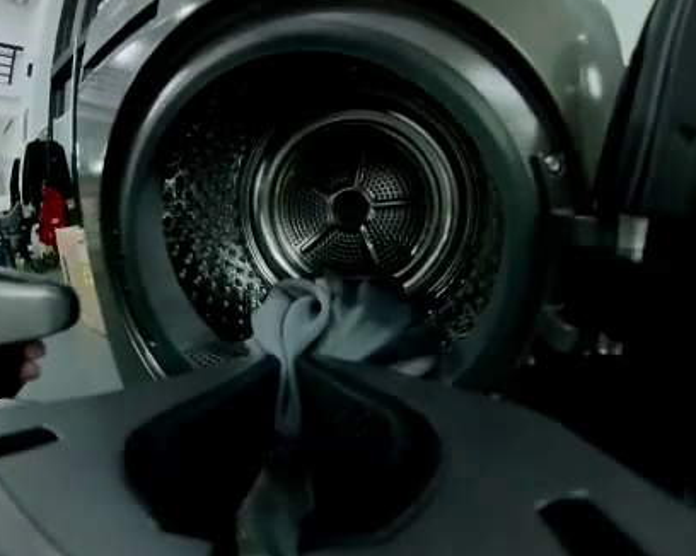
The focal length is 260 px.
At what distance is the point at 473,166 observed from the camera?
0.522m

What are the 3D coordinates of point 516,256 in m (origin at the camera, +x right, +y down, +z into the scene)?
(0.123, -0.012, 0.180)

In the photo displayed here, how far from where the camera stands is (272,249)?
0.679 metres

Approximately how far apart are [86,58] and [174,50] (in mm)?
214

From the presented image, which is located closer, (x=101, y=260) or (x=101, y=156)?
(x=101, y=156)

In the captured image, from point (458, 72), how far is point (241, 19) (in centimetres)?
17.0

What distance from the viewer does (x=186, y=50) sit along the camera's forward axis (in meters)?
0.141

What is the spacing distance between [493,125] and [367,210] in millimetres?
494

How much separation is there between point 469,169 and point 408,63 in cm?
46.1

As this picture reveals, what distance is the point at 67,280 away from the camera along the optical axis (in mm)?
815

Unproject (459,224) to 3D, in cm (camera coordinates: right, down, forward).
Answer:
(25.7, -11.4, 57.6)

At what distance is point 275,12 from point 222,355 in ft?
1.229

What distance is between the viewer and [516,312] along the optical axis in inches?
7.51

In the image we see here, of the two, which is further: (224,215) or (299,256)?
(299,256)

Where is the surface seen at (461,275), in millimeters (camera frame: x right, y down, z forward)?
(262, -1, 598)

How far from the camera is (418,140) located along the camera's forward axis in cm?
54.4

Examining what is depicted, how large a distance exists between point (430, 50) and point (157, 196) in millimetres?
313

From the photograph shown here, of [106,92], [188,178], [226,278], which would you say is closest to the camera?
[106,92]

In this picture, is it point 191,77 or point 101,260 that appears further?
point 101,260

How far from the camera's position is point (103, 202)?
20.7 cm

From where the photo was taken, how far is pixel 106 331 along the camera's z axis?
0.283 meters

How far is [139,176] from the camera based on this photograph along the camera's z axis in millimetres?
203

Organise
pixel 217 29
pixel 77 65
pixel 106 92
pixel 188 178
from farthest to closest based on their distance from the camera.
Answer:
pixel 77 65 → pixel 188 178 → pixel 106 92 → pixel 217 29
